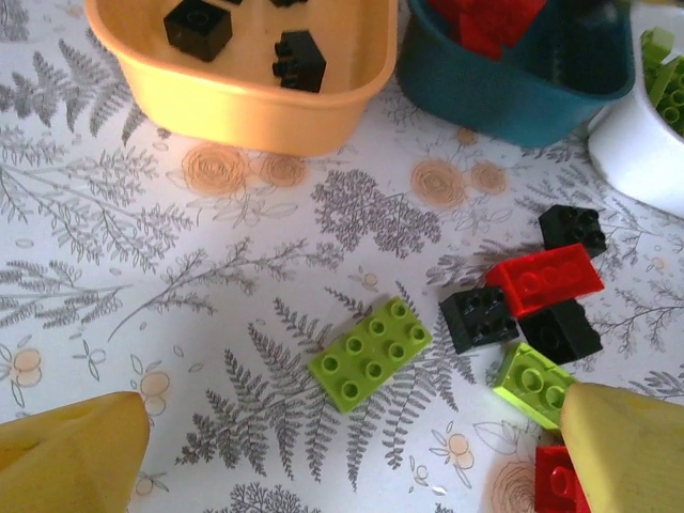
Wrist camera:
Operator: How wide is the lime-green brick at (371, 354), for grasping purposes? In cm, please. Round it. Use a full sentence.
Robot: Measured across, the lime-green brick at (371, 354) comes to 3 cm.
Operator: the depth at the lime-green brick at (371, 354)? In cm, please. Round it. Use a full sentence.
Robot: Judging by eye, the lime-green brick at (371, 354) is 22 cm from the camera.
